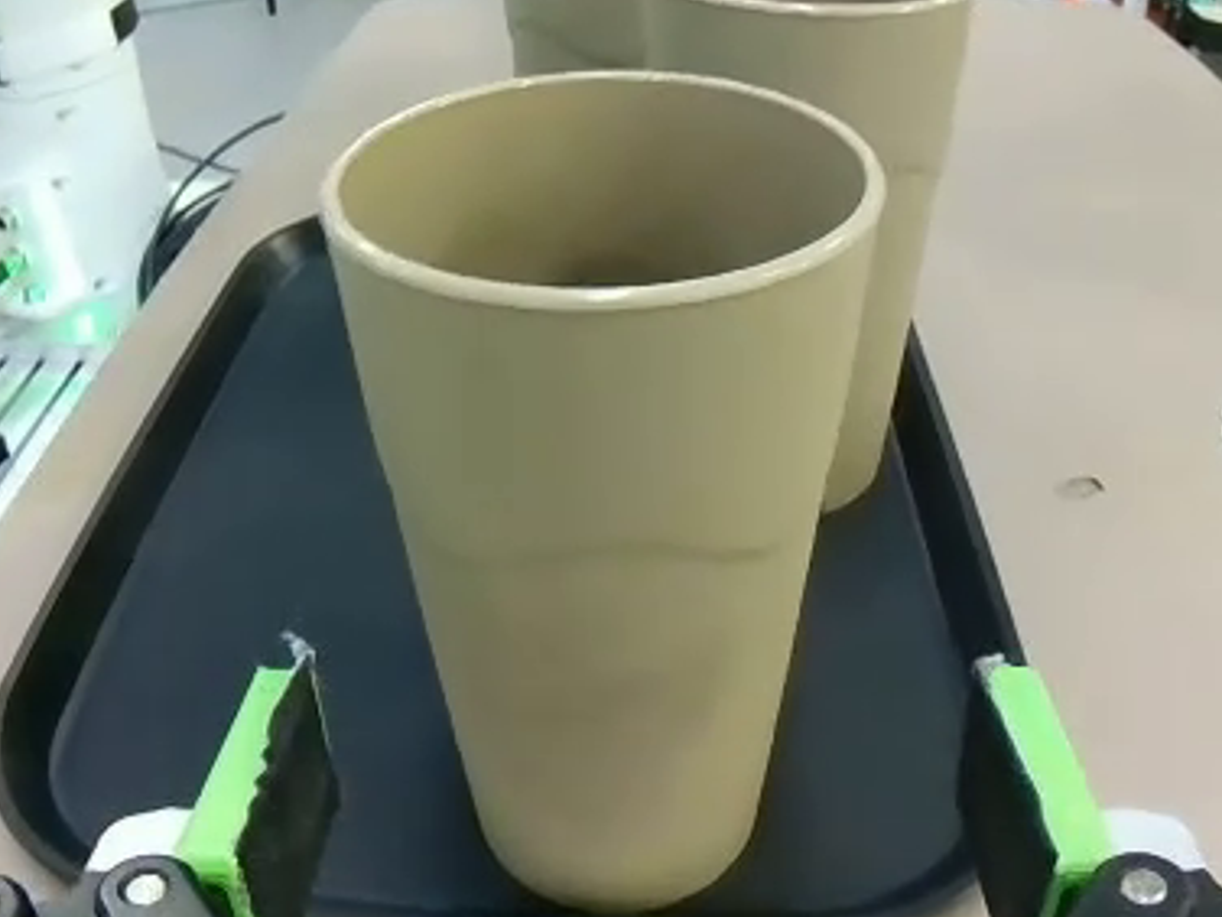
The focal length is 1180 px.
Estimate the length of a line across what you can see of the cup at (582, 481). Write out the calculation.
Actual span ≈ 7.1 cm
Opposite edges: (375, 442), (812, 525)
Apparent span = √((812 − 375)² + (525 − 442)²) = 445 px
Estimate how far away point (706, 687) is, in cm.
19.5
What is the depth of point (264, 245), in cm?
47.7
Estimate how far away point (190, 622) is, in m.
0.31
